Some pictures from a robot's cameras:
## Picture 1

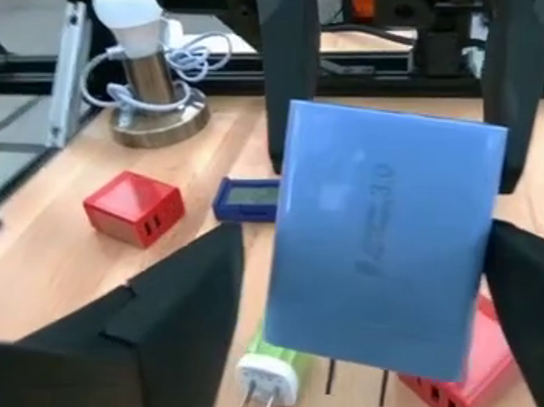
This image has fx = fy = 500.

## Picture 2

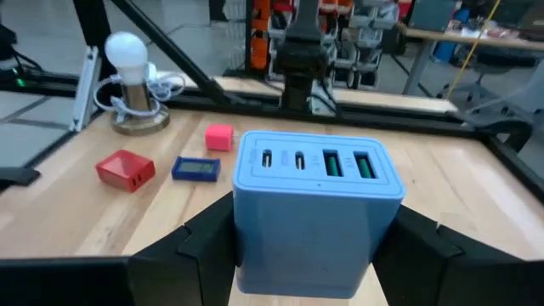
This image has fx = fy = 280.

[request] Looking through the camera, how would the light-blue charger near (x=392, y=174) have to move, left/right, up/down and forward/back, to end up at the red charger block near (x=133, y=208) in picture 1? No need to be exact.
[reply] Left: 14 cm / down: 3 cm / forward: 25 cm
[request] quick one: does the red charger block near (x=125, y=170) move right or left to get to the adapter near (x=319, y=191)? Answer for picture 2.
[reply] Right
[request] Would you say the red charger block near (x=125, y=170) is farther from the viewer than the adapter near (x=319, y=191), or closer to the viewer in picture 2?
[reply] Farther
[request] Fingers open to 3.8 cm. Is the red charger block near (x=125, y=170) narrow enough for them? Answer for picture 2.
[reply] Nope
